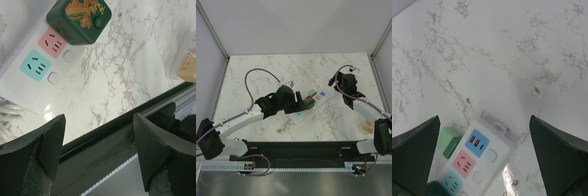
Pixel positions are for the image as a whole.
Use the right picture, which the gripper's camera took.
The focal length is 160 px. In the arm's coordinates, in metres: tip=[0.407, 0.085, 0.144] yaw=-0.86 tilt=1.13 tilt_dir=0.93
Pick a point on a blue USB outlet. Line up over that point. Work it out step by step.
Blue USB outlet: pixel (477, 143)
Going straight down, the gripper lands at: (518, 126)
Error right in the picture: about -0.059 m
Error up in the picture: about -0.027 m
Picture right, in the arm's axes = (cos(yaw), sin(yaw)) = (cos(-0.86), sin(-0.86)) = (0.652, -0.758)
Picture up, in the arm's axes = (-sin(yaw), cos(yaw)) = (0.758, 0.652)
Move = error right * picture right + error up * picture up = -0.059 * (0.652, -0.758) + (-0.027) * (0.758, 0.652) = (-0.059, 0.027) m
Target = tip + move = (0.407, 0.085) + (-0.059, 0.027) = (0.348, 0.112) m
Distance to move = sqrt((-0.059)^2 + 0.027^2) = 0.065 m
Already lined up (within 0.02 m)? 0.065 >= 0.02, so no
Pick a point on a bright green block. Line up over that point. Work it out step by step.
Bright green block: pixel (449, 141)
Going straight down, the gripper lands at: (518, 126)
Error right in the picture: about -0.117 m
Error up in the picture: about -0.024 m
Picture right, in the arm's axes = (cos(yaw), sin(yaw)) = (cos(-0.86), sin(-0.86)) = (0.652, -0.758)
Picture up, in the arm's axes = (-sin(yaw), cos(yaw)) = (0.758, 0.652)
Move = error right * picture right + error up * picture up = -0.117 * (0.652, -0.758) + (-0.024) * (0.758, 0.652) = (-0.094, 0.073) m
Target = tip + move = (0.407, 0.085) + (-0.094, 0.073) = (0.313, 0.158) m
Distance to move = sqrt((-0.094)^2 + 0.073^2) = 0.119 m
Already lined up (within 0.02 m)? 0.119 >= 0.02, so no
